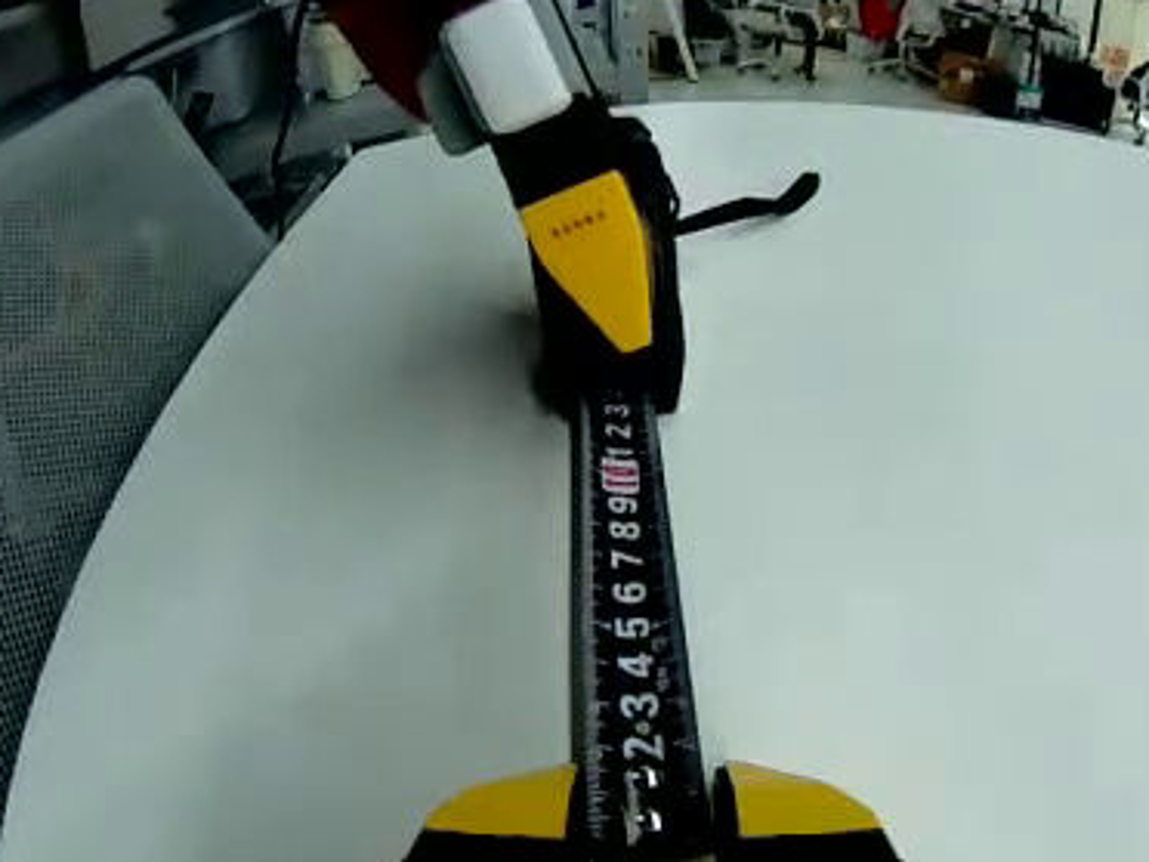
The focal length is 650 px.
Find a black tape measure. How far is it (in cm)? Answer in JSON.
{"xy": [643, 780], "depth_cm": 11.1}
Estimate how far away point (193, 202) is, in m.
0.294
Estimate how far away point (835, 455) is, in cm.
20.0
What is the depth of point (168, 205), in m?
0.275
